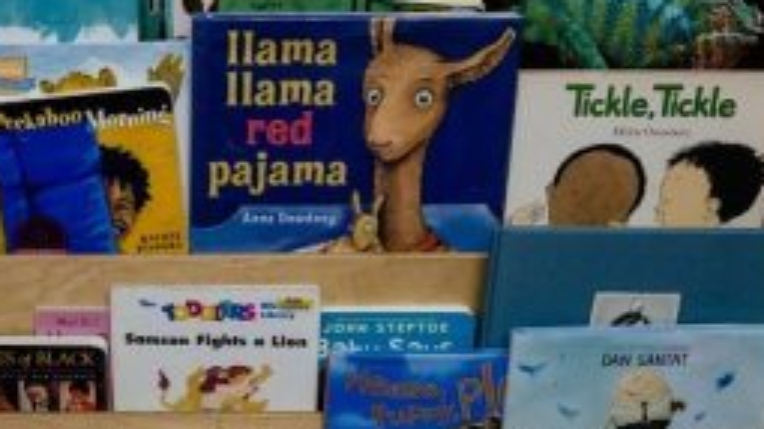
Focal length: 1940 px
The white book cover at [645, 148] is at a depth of 1.6 m.
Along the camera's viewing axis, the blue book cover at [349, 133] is 1.6 m out.
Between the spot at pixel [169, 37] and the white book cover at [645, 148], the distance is 0.4 m.
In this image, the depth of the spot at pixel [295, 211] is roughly 1.6 m.
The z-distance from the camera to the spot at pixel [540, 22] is 1.6 m.
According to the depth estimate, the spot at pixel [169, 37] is 1.6 m from the camera.
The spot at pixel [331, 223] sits 1.6 m from the camera.
